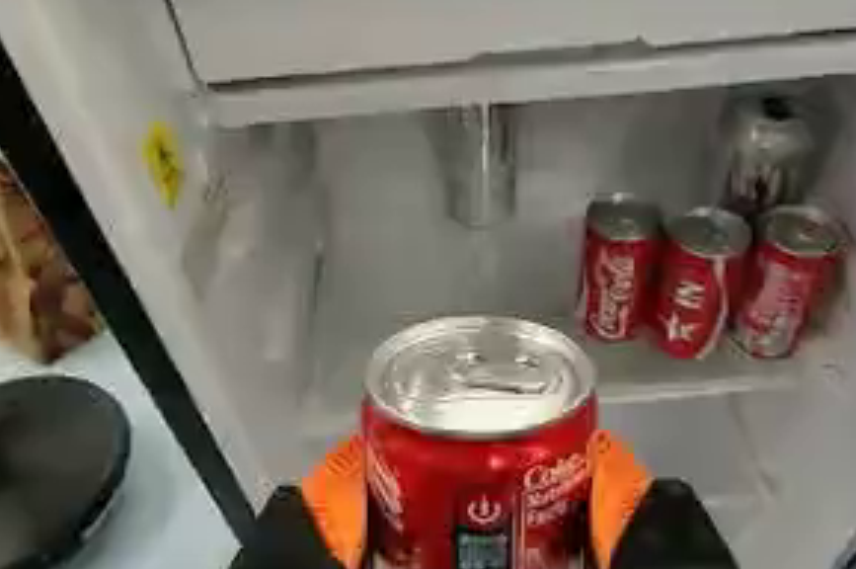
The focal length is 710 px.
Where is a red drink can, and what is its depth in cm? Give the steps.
Pixel: (697, 283)
Opposite edges: (687, 355), (713, 210)
Size in the image = sqrt((713 - 687)**2 + (355 - 210)**2) = 147 px
Real size ~ 10.6 cm
Depth = focal length * real size / size in the image = 710 * 10.6 / 147 = 51.2 cm
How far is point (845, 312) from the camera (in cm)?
49.5
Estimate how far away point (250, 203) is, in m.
0.412
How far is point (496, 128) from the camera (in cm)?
57.5
